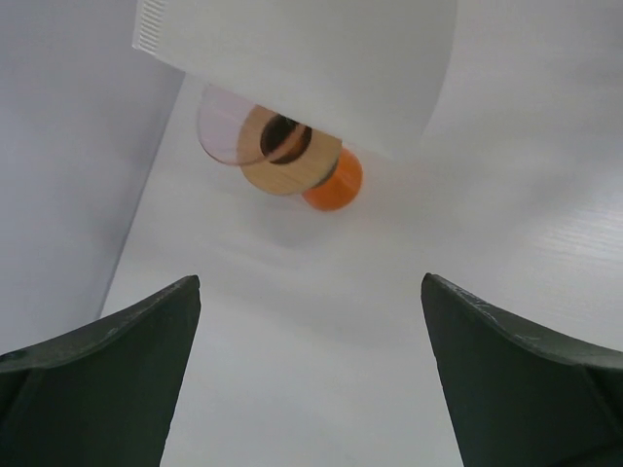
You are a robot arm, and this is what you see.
1. Is the spot at [375, 335] at a shallower depth than the spot at [4, 305]?
Yes
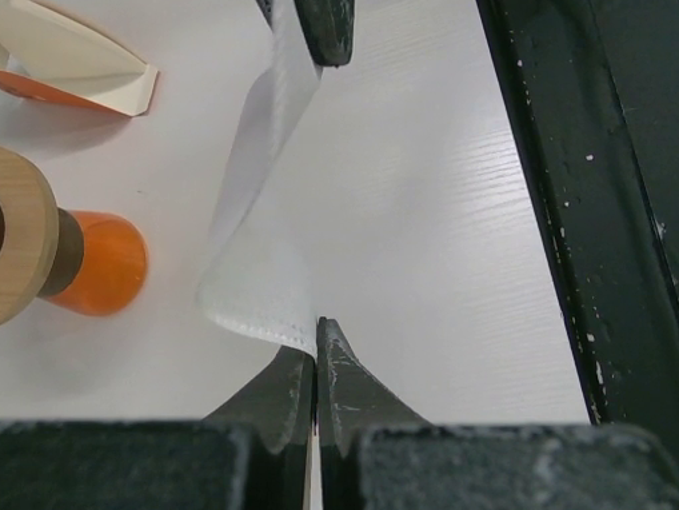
2. Is the spot at [108, 3] at a shallower depth than the spot at [427, 362]?
No
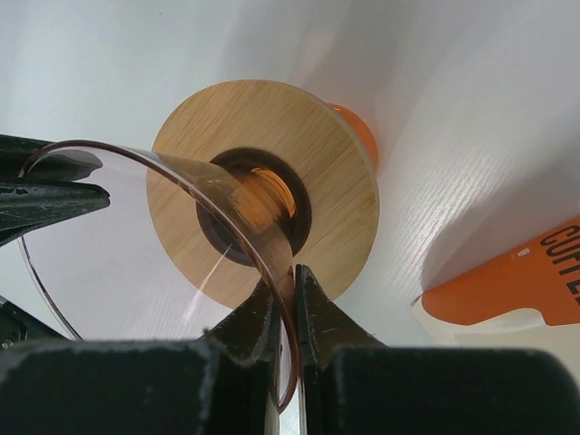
3. Is the spot at [145, 117] at a shallower depth than the spot at [118, 318]?
No
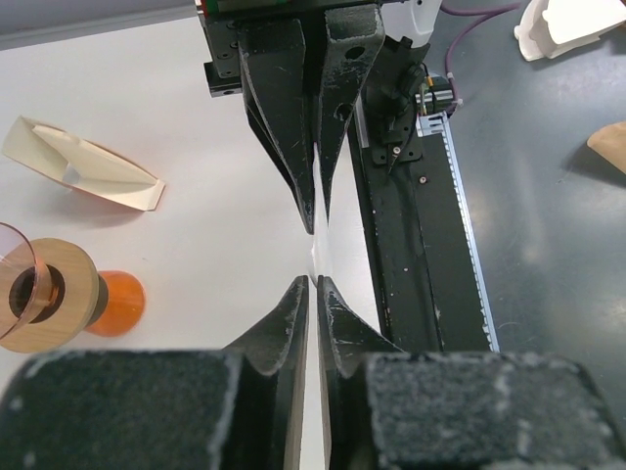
4. Is the spot at [78, 427] at a shallower depth than the spot at [150, 135]?
Yes
